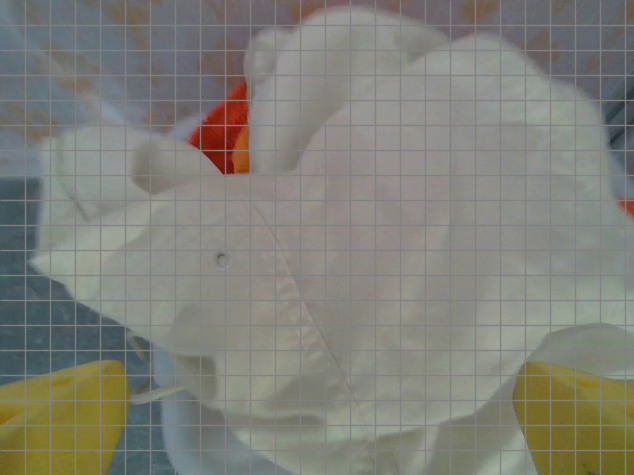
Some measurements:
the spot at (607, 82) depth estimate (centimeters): 40.5
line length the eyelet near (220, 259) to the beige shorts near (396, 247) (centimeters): 6.9
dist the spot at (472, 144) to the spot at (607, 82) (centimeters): 33.7
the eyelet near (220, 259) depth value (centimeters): 13.7
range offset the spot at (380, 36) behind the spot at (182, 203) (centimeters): 7.9
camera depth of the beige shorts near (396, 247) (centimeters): 15.6
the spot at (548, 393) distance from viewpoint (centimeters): 8.1
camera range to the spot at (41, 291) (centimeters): 34.6
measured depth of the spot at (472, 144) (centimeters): 18.7
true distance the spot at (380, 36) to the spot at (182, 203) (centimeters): 15.5
